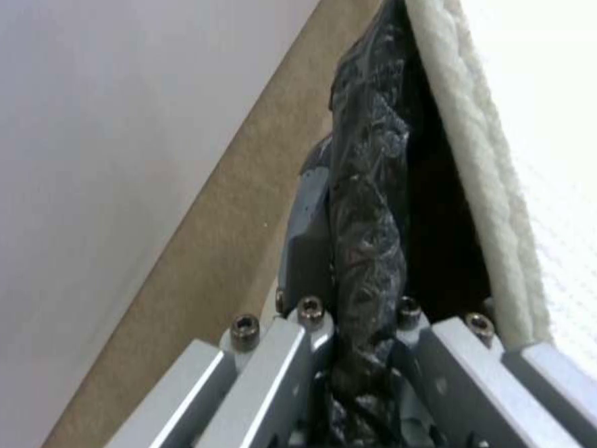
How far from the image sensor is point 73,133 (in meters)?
0.287

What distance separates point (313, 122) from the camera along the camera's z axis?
0.715 m

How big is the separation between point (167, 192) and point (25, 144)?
8.86 inches

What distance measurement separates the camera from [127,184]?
1.251 feet

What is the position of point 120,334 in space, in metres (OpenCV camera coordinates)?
(-0.250, 0.116, 0.468)

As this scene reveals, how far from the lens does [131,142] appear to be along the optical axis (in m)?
0.363

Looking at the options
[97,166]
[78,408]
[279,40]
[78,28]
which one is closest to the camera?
[78,28]

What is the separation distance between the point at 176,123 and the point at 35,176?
191 mm

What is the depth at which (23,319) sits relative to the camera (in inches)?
11.94

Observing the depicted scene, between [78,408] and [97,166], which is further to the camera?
[78,408]

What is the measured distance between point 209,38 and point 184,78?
2.30 inches

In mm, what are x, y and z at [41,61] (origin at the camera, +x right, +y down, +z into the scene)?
(-183, -86, 240)

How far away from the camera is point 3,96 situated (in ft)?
0.734

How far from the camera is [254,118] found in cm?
68.2

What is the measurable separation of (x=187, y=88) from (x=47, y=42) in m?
0.199

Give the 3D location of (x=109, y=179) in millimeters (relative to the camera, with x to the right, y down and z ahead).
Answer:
(-197, -35, 349)

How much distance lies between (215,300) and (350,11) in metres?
0.728

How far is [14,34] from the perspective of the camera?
0.715 feet

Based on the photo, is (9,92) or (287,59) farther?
(287,59)

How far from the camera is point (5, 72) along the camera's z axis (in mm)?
221

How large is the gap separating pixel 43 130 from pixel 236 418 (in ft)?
0.919

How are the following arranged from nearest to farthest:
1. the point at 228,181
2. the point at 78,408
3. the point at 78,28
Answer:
1. the point at 78,28
2. the point at 78,408
3. the point at 228,181

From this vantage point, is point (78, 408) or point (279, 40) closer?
point (78, 408)
